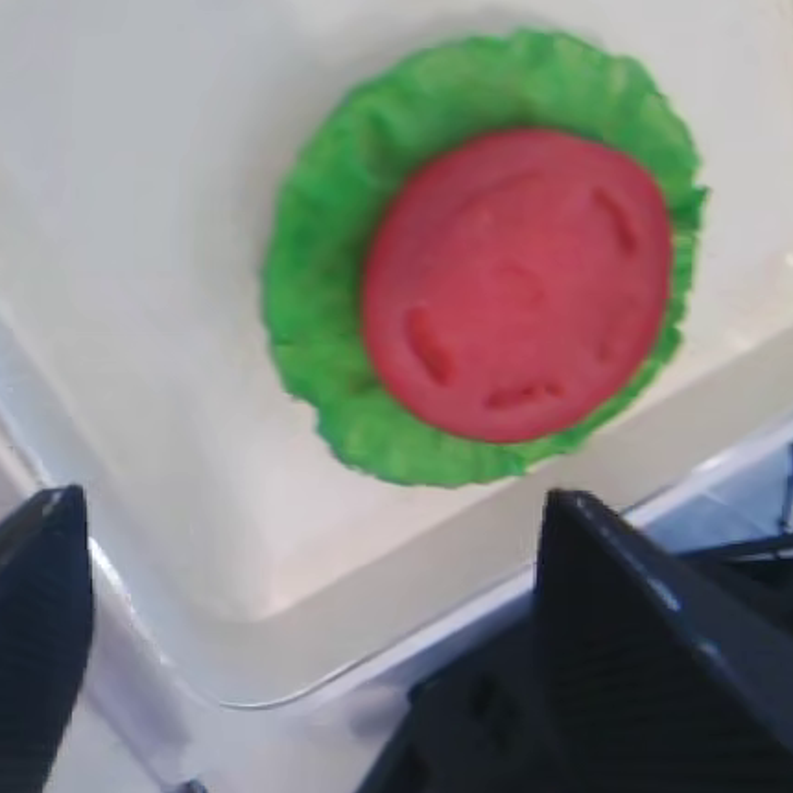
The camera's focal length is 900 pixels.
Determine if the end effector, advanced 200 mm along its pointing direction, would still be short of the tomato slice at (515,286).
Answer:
no
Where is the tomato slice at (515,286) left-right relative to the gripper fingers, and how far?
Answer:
0.048 m to the right
